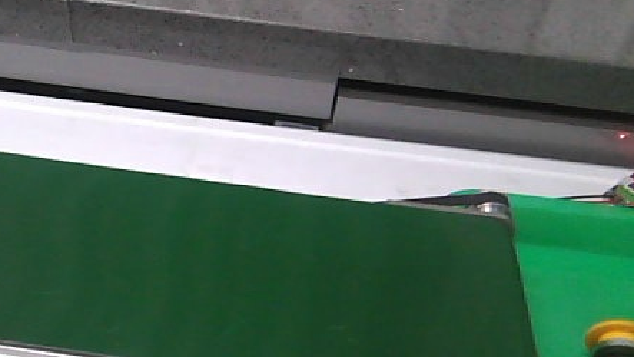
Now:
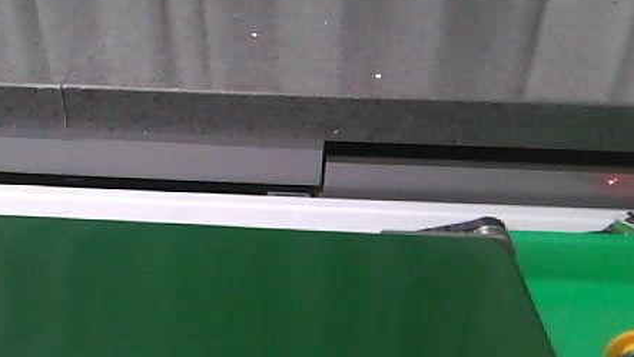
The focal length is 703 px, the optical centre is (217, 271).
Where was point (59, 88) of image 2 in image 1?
out of view
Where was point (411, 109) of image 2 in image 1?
[431, 54]
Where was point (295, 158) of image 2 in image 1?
[307, 90]
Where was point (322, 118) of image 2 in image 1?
[339, 54]
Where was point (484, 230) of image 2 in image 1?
[488, 207]
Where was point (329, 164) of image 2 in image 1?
[341, 98]
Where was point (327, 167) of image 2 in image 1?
[338, 101]
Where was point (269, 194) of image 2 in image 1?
[277, 124]
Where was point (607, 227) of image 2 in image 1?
[610, 190]
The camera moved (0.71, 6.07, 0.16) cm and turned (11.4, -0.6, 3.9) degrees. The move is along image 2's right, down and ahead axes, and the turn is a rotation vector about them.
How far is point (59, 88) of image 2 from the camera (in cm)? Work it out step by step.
Same point in image 1: out of view, so can't triangulate
Depth ≈ 58.1 cm
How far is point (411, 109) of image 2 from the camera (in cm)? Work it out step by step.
Same point in image 1: (431, 54)
Lens distortion: small
Corrected for the turn = (431, 54) rotated by (-11.4, 0.6, -3.9) degrees = (420, 186)
Parallax in y = 186 - 109 = 77 px
Pixels from centre = 186 - 271 = -85 px
Depth = (focal length * move down - pixels from centre * move ahead) / parallax = (703 * 6.07 - (-85) * 0.16) / 77 = (4267.21 - (-13.6)) / 77 = 4280.81 / 77 = 55.6 cm
